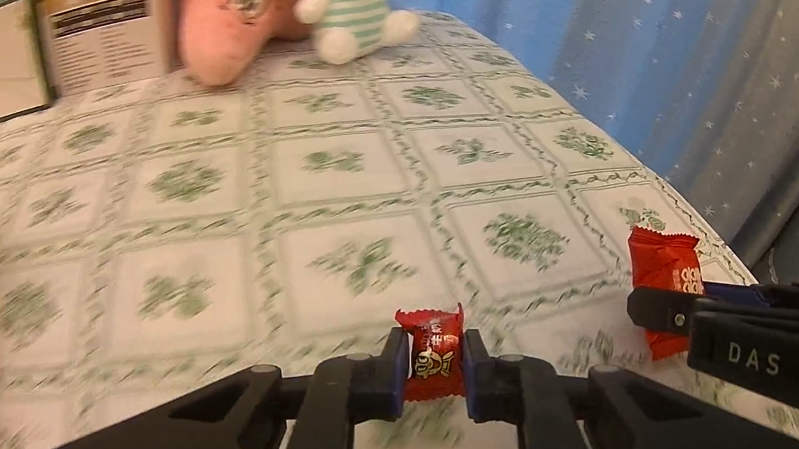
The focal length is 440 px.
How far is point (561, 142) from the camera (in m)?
0.33
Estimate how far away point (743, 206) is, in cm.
85.4
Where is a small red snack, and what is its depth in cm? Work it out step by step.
Position in the image: (437, 331)
Edges: (428, 309), (439, 398)
Size in pixels = √((439 - 428)² + (398 - 309)²) = 90 px
Physical size ≈ 2.8 cm
Distance = focal length × physical size / size in pixels = 440 × 2.8 / 90 = 13.7 cm
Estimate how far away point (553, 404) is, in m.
0.08
